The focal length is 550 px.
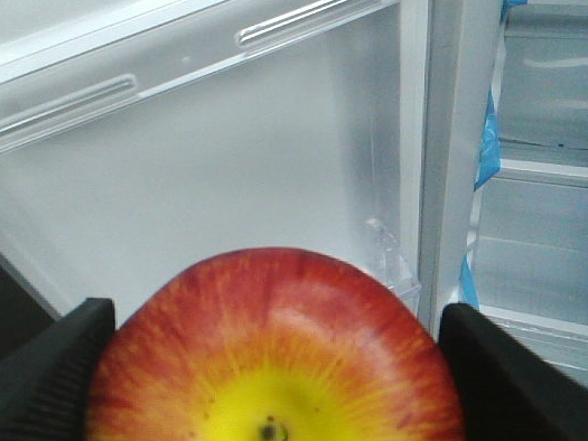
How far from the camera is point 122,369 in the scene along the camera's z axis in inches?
3.77

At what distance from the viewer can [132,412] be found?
92 mm

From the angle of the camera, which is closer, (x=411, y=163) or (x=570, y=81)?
(x=411, y=163)

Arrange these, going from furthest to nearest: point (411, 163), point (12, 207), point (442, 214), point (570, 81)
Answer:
point (570, 81), point (442, 214), point (411, 163), point (12, 207)

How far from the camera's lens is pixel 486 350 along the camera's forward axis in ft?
0.310

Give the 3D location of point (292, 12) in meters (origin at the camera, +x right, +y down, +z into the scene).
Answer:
(-0.001, -0.110, 0.291)

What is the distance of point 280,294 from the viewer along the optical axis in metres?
0.099

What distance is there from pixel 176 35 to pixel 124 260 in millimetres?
224

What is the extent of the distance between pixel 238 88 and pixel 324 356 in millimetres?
321

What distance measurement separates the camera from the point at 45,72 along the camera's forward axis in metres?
0.286

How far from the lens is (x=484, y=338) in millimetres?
98

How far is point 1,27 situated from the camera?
0.285m

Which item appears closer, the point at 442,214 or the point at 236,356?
the point at 236,356

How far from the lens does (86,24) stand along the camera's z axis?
11.68 inches

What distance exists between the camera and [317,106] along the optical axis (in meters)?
0.432

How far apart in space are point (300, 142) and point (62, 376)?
1.237 ft

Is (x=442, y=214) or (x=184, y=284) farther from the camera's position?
(x=442, y=214)

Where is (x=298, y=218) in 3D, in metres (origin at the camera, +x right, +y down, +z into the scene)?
(0.004, -0.002, 0.517)

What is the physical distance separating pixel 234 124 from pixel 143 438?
0.340m

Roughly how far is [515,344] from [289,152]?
367 mm

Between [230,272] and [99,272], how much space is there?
371mm

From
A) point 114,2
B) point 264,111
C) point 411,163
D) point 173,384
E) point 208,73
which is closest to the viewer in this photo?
point 173,384

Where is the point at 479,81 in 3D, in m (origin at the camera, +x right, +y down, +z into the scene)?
(0.192, -0.145, 0.576)
